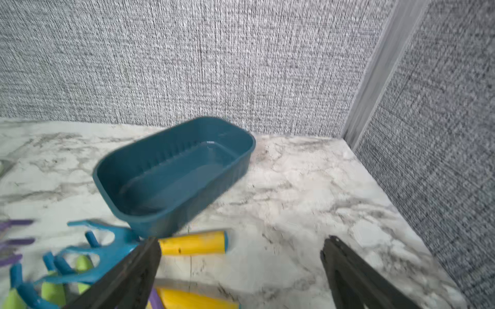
whats the distance gripper tips -> the yellow handle at (207, 242)
=> 14.7 centimetres
